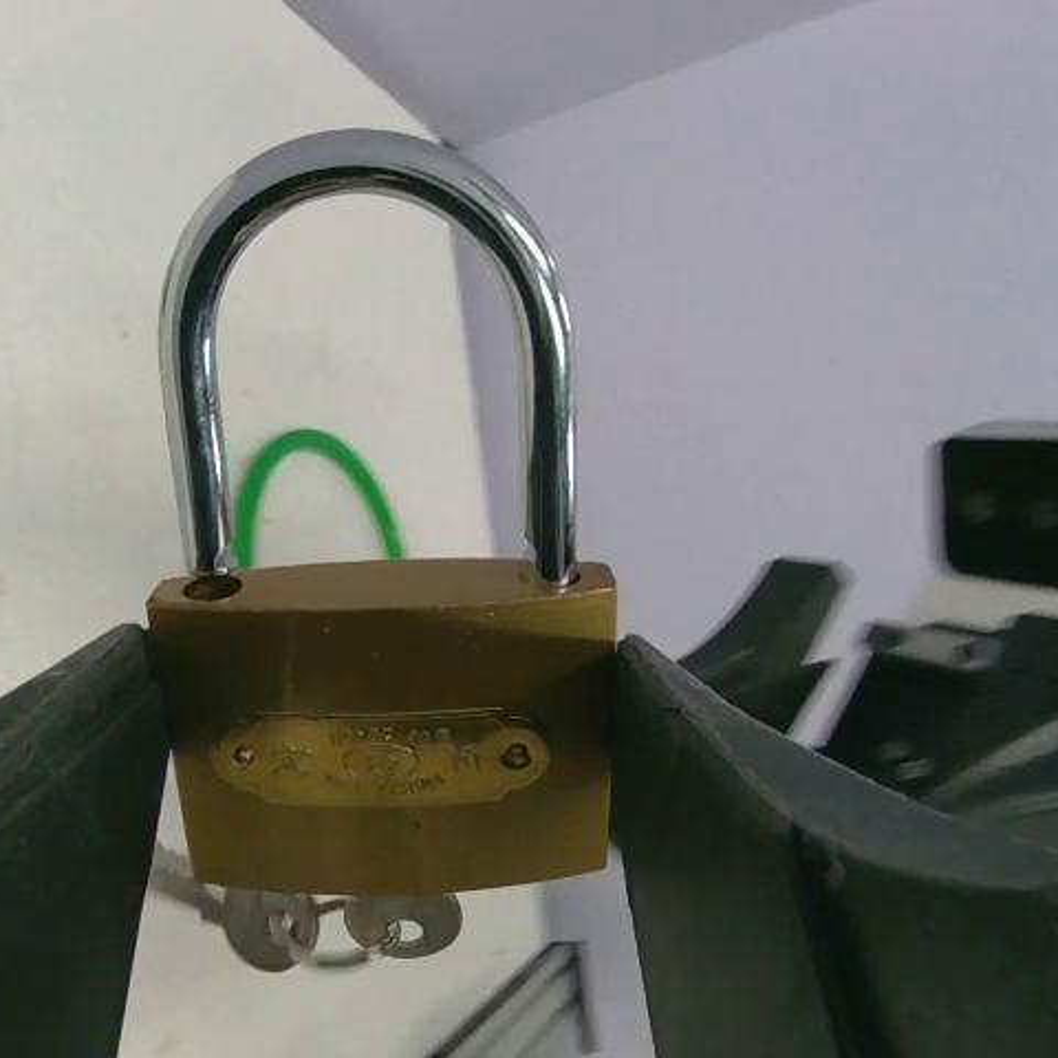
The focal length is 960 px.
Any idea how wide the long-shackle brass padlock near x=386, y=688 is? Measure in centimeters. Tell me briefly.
Best guess: 5.4 cm.

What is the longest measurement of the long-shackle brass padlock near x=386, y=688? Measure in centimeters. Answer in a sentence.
It measures roughly 10.5 cm.

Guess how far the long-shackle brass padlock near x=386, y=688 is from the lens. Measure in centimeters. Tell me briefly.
Approximately 13.2 cm.

